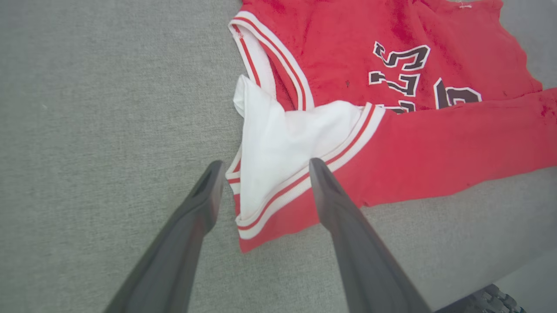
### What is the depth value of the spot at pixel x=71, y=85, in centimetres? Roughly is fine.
17cm

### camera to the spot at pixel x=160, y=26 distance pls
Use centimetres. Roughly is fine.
20cm

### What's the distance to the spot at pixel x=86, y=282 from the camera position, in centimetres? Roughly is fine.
14cm

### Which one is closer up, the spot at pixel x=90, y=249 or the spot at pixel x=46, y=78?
The spot at pixel x=90, y=249

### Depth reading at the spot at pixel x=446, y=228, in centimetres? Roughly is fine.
21cm

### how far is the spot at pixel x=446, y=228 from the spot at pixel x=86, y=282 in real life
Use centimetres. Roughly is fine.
31cm

